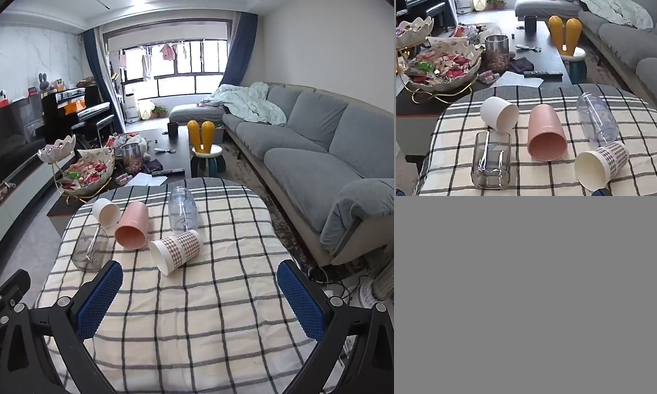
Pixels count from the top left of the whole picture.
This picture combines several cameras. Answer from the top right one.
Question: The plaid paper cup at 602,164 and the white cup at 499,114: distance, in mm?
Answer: about 224 mm

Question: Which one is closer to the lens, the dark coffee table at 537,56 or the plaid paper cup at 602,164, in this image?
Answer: the plaid paper cup

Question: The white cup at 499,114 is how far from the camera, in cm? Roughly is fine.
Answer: about 45 cm

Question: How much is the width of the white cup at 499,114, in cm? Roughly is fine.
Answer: about 9 cm

